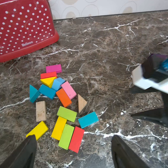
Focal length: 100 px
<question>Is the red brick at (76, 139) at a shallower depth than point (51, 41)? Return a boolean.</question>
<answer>True</answer>
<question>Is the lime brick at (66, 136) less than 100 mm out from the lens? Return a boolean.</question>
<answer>False</answer>
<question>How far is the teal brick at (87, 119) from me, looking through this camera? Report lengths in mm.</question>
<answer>312 mm.</answer>
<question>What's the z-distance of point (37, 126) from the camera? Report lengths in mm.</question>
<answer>It's about 288 mm away.</answer>
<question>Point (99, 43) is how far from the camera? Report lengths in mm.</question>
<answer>I'd estimate 474 mm.</answer>
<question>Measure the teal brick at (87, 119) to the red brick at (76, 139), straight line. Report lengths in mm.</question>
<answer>My estimate is 63 mm.</answer>
